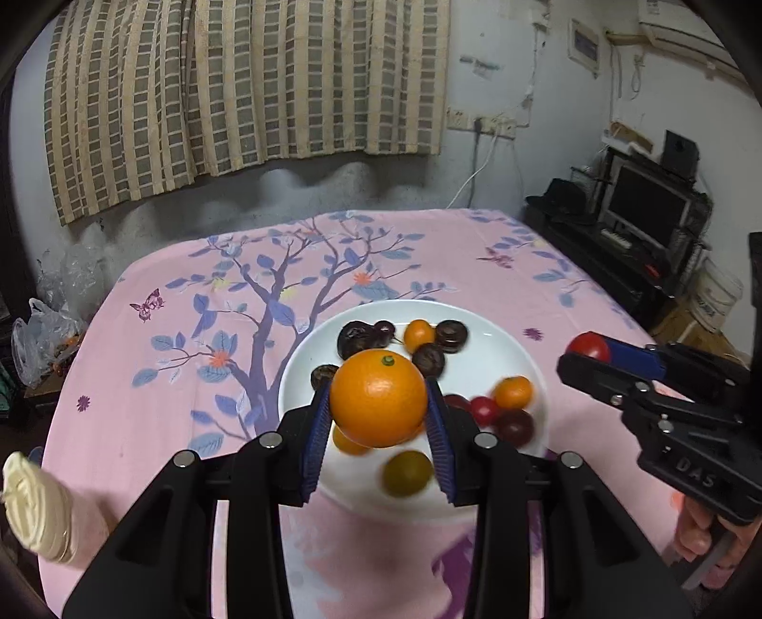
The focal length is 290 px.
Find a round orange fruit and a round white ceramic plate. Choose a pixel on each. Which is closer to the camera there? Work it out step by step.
Round orange fruit: at (379, 398), depth ≈ 9.4 cm
Round white ceramic plate: at (490, 355), depth ≈ 31.6 cm
Comparison: 9.4 < 31.6
Answer: round orange fruit
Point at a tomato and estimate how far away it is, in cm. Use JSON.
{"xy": [591, 344], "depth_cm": 12.3}
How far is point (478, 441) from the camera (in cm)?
7.6
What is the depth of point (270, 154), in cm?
78.9
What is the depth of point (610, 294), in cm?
80.3
